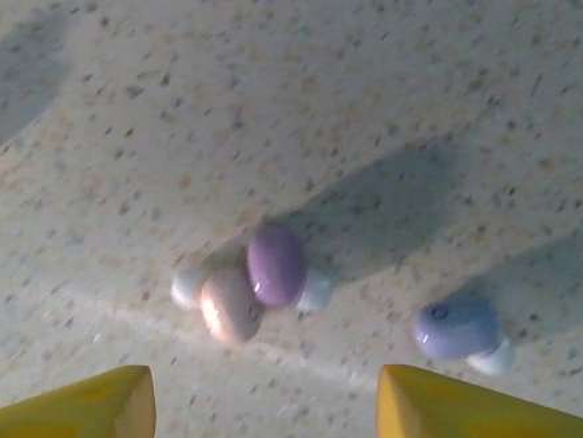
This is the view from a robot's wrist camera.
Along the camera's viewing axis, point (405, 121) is 14.2 centimetres out.
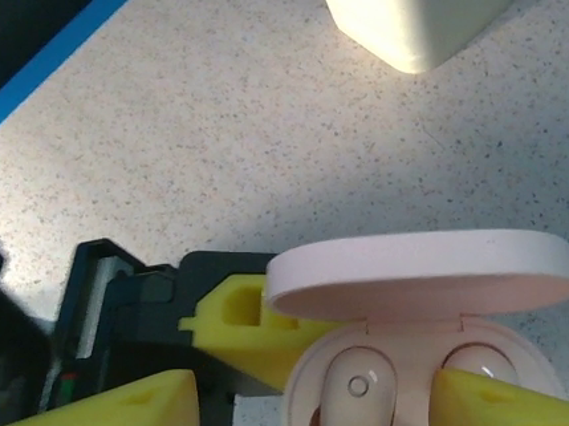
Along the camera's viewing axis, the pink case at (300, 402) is 11.3 centimetres out.
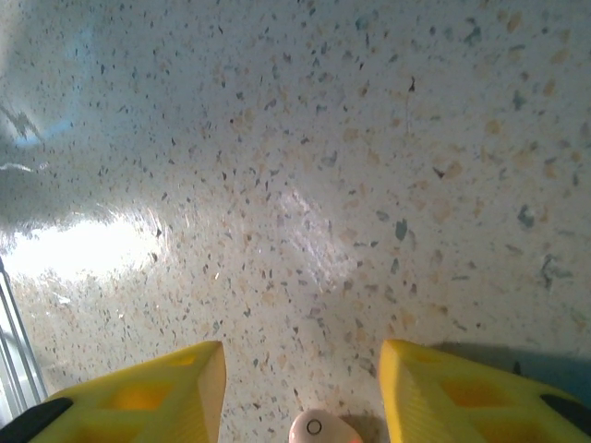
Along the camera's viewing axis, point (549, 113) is 7.0 centimetres out.
